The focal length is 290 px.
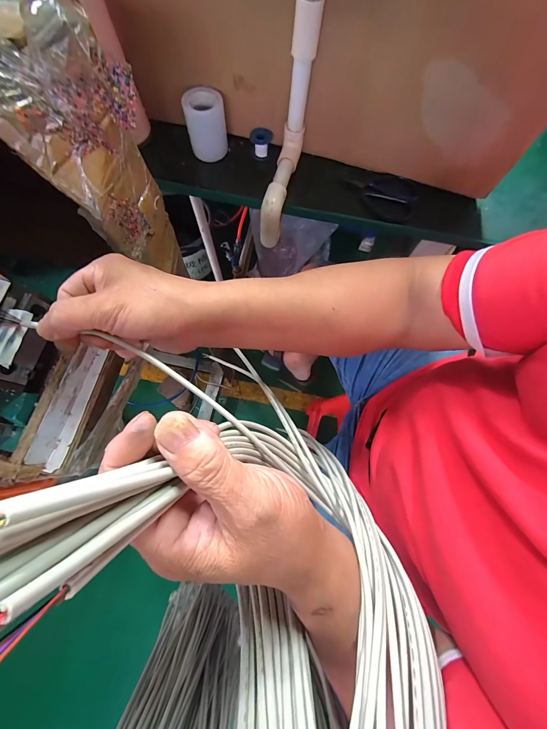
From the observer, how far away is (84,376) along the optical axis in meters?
0.289

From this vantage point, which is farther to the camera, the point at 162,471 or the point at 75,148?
the point at 75,148

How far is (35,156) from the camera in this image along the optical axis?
8.33 inches

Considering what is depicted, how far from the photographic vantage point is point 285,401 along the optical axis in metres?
1.051

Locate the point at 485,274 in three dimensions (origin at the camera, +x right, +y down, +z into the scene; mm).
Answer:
(172, -73, 235)

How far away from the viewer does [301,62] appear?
0.994 ft

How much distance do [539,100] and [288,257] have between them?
2.297 ft

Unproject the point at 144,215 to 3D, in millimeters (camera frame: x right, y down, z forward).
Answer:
(-130, -151, 293)

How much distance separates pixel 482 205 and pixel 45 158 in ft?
1.638

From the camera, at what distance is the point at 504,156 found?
1.140 feet

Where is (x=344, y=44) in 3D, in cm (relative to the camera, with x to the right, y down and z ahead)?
(7.0, -31.3, 28.4)

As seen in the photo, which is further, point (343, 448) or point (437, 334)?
point (343, 448)

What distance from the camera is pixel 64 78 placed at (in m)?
0.191

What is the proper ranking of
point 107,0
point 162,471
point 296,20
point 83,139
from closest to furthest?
point 162,471, point 83,139, point 296,20, point 107,0

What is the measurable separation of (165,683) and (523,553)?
0.447 meters

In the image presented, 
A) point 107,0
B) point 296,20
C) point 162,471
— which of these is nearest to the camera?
point 162,471

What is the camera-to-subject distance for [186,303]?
0.218 meters

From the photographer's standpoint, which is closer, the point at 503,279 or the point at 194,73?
the point at 503,279

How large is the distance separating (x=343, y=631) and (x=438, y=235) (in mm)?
443

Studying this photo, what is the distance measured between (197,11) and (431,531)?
55.5 cm

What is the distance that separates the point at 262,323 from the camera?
0.827 feet

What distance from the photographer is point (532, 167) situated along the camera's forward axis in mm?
432

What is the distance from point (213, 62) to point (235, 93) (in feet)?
0.120
